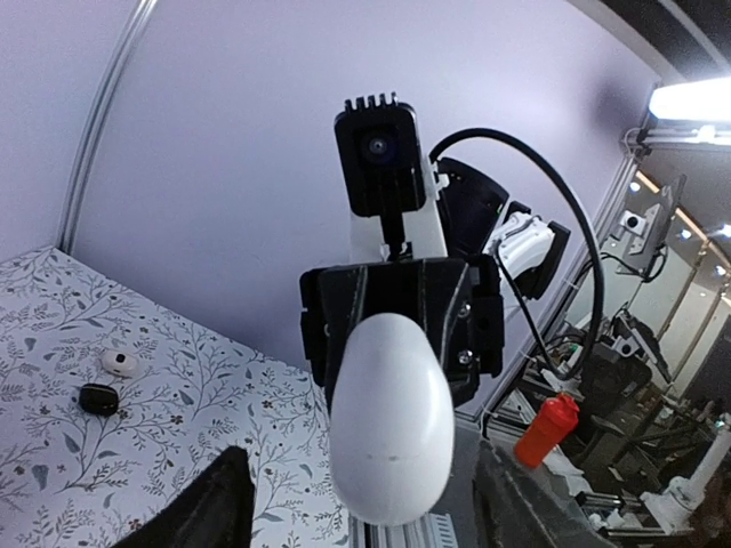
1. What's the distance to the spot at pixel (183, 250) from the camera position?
70.9 centimetres
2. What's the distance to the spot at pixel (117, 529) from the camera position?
27.2 centimetres
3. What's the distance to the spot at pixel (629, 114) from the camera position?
65.5 centimetres
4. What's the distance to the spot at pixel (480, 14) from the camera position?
60.5 centimetres
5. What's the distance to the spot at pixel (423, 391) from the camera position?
6.9 centimetres
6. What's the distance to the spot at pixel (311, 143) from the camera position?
66.6 centimetres
